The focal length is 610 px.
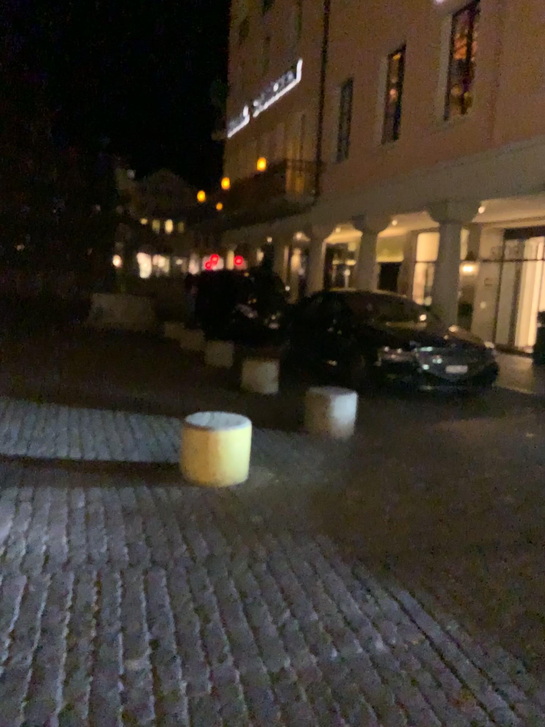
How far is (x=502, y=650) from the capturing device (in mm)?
2496

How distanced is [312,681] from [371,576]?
956mm

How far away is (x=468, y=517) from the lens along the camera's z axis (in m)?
3.98

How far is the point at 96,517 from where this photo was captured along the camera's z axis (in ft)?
11.8

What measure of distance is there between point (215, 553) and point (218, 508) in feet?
2.14

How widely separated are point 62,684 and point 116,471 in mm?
2329

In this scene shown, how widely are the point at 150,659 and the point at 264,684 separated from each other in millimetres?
443

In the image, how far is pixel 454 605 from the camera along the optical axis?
9.37 ft

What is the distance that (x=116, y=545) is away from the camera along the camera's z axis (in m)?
3.25

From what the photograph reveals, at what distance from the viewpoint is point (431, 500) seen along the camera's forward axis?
4246mm

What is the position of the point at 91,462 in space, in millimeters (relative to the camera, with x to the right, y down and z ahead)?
(-1334, 793, 4516)

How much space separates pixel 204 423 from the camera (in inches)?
170

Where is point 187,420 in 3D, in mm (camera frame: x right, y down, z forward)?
(-599, 461, 4355)

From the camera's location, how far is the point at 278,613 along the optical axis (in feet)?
8.75

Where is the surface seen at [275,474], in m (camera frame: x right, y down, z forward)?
(0.03, 0.89, 4.58)

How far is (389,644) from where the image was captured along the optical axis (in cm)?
248
